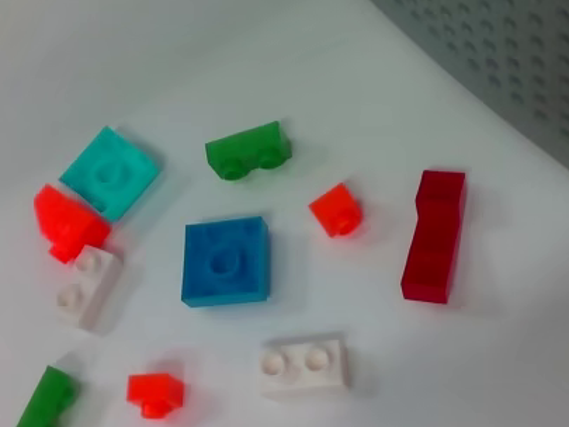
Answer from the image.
<question>Given the spot at pixel (548,378) and the spot at pixel (113,13), return the one closer to the camera.</question>
<answer>spot at pixel (548,378)</answer>
<question>I'm wondering how far the spot at pixel (543,138) is from the spot at pixel (548,378). (in inches) Leave out the unit.</question>
<answer>3.2</answer>
<question>How far is it from the spot at pixel (344,156) over to the spot at pixel (429,47), in inches? Leave out the unit.</question>
<answer>2.1</answer>
<question>Which one is deeper in the image, the spot at pixel (373,65) or the spot at pixel (543,138)?</question>
<answer>spot at pixel (373,65)</answer>
<question>depth of the spot at pixel (344,156)
(in inches) Leave out the unit.</question>
<answer>13.4</answer>
<question>I'd like to know the distance between the spot at pixel (373,65) and the spot at pixel (113,13). (in inches) Leave out the unit.</question>
<answer>5.5</answer>
<question>does the spot at pixel (219,30) sit further than 8in away from the lens
Yes or no?</question>
<answer>yes</answer>
<question>Could you estimate how far the spot at pixel (429,47) is from the camera, in inches? Leave out the unit.</question>
<answer>12.8</answer>
